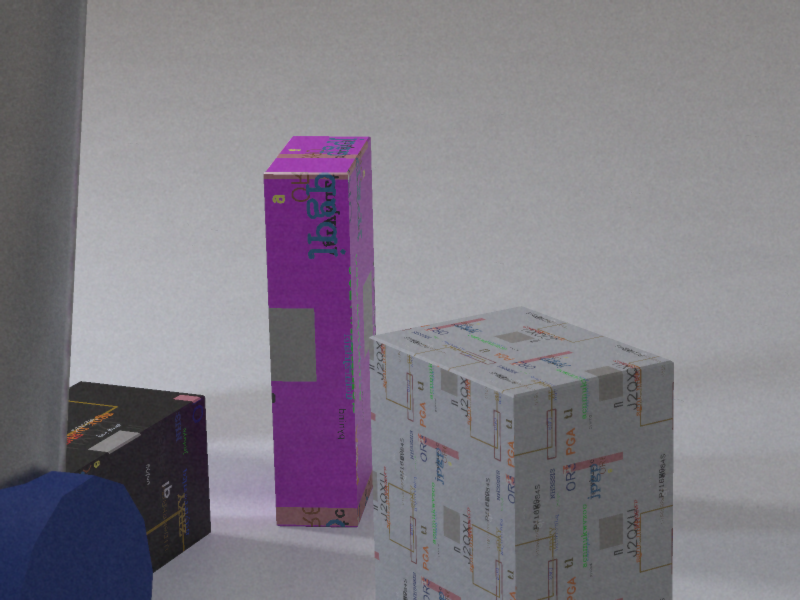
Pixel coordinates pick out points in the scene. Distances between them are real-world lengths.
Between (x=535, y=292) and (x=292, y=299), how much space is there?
44.6cm

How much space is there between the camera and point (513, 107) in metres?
2.180

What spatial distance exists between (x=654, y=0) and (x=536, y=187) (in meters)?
0.901

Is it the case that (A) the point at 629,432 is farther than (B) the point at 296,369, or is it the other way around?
(B) the point at 296,369

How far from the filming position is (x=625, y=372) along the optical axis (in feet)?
2.786

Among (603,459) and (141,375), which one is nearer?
(603,459)

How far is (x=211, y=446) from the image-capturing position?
1321 millimetres

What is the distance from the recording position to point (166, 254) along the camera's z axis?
5.622 feet

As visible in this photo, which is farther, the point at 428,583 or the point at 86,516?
the point at 428,583

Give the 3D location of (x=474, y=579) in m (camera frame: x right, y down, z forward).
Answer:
(0.025, 0.094, 0.863)

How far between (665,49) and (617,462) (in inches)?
63.85

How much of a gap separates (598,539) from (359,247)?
1.194 feet

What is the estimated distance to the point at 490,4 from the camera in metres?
2.734

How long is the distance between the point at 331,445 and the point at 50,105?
0.475 meters

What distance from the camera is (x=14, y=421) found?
73.7cm

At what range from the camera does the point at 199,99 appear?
2247 millimetres

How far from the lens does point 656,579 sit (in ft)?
2.873

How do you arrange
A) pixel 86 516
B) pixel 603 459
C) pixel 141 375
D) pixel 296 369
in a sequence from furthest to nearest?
pixel 141 375 → pixel 296 369 → pixel 603 459 → pixel 86 516

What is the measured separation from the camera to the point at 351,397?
118.3 cm

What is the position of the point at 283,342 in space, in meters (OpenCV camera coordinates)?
(-0.053, 0.020, 1.180)

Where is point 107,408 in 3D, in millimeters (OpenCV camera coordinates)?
(-132, 49, 1162)

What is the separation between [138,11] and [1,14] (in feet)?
6.687

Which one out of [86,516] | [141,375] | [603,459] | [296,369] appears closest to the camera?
[86,516]
